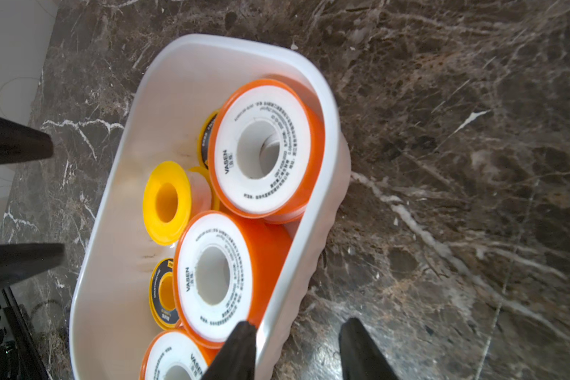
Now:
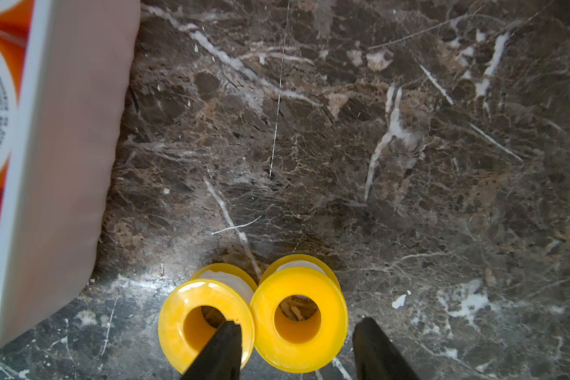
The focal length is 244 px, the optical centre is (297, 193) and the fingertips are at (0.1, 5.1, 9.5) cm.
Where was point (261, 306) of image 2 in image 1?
out of view
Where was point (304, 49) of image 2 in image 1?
[552, 256]
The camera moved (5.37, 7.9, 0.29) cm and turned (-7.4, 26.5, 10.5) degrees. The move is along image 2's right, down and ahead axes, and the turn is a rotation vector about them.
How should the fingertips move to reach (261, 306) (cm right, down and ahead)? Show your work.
Same point in image 1: out of view, so can't triangulate
Depth by eye ~ 14.1 cm
Right of the camera ~ -2.1 cm
Down from the camera ~ 6.1 cm
Offset = (right, down, depth) - fingertips = (-2.1, 6.1, 14.1) - (0.1, 5.1, 9.5) = (-2.2, 1.0, 4.6) cm
Would closing now pinch that exact spot? no
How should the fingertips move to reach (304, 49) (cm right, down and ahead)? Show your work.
Same point in image 1: (552, 256)
Lens distortion: small, but non-square pixels can throw off triangulation
Depth by eye ~ 15.6 cm
Right of the camera ~ 0.5 cm
Down from the camera ~ -8.6 cm
Offset = (right, down, depth) - fingertips = (0.5, -8.6, 15.6) - (0.1, 5.1, 9.5) = (0.4, -13.7, 6.1) cm
Would closing now pinch that exact spot? no
